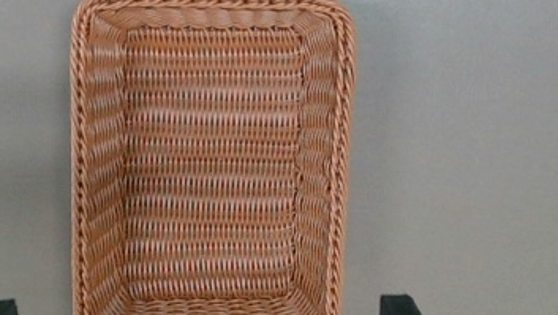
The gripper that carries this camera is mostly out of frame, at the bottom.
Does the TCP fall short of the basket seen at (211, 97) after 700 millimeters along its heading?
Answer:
no
